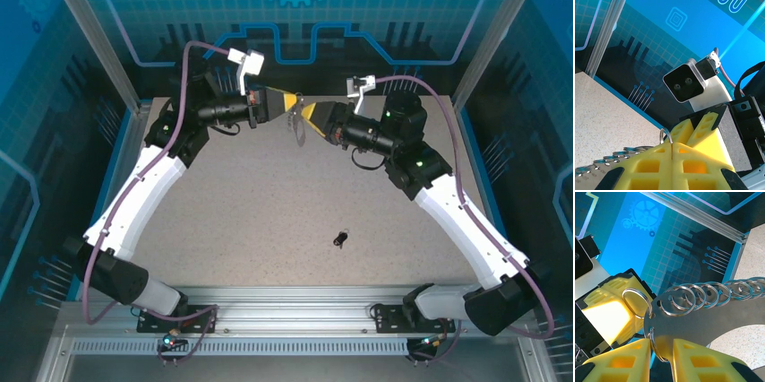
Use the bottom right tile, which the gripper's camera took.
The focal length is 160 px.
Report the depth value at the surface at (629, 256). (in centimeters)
70.4

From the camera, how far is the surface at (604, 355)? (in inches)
2.6

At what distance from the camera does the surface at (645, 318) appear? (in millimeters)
100

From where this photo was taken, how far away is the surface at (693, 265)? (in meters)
0.796

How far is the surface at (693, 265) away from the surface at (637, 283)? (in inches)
27.3

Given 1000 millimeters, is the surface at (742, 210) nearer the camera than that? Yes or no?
Yes

